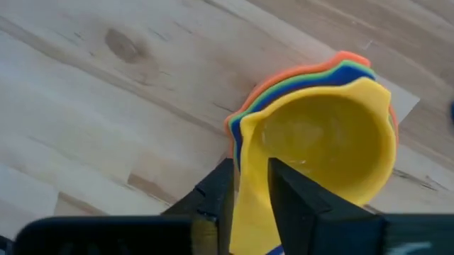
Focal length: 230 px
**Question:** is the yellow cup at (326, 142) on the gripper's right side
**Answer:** Yes

